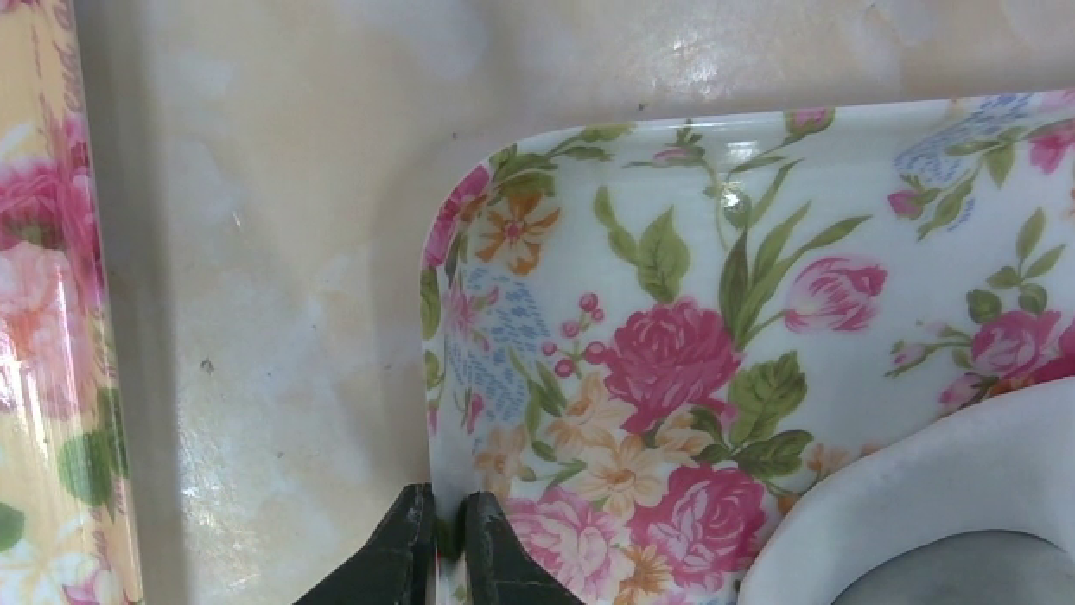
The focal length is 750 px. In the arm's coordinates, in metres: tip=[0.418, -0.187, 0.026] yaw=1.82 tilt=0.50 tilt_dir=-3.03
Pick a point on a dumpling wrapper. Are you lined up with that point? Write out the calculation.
Dumpling wrapper: pixel (1041, 462)
Going straight down, the gripper lands at: (445, 510)
Error right in the image ≈ 0.120 m
Error up in the image ≈ 0.009 m
Image right, in the arm's axes = (cos(yaw), sin(yaw)) = (cos(1.82), sin(1.82)) = (-0.247, 0.969)
Image up, in the arm's axes = (-sin(yaw), cos(yaw)) = (-0.969, -0.247)
Move = error right * image right + error up * image up = 0.120 * (-0.247, 0.969) + 0.009 * (-0.969, -0.247) = (-0.038, 0.114) m
Goal = tip + move = (0.418, -0.187) + (-0.038, 0.114) = (0.380, -0.073) m
Length of the move = sqrt((-0.038)^2 + 0.114^2) = 0.120 m
Lined up (within 0.02 m)? 0.120 >= 0.02, so no
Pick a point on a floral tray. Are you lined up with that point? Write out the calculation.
Floral tray: pixel (731, 292)
Going straight down, the gripper lands at: (445, 510)
Error right in the image ≈ 0.053 m
Error up in the image ≈ 0.043 m
Image right, in the arm's axes = (cos(yaw), sin(yaw)) = (cos(1.82), sin(1.82)) = (-0.247, 0.969)
Image up, in the arm's axes = (-sin(yaw), cos(yaw)) = (-0.969, -0.247)
Move = error right * image right + error up * image up = 0.053 * (-0.247, 0.969) + 0.043 * (-0.969, -0.247) = (-0.055, 0.041) m
Goal = tip + move = (0.418, -0.187) + (-0.055, 0.041) = (0.363, -0.146) m
Length of the move = sqrt((-0.055)^2 + 0.041^2) = 0.069 m
Lined up (within 0.02 m)? 0.069 >= 0.02, so no
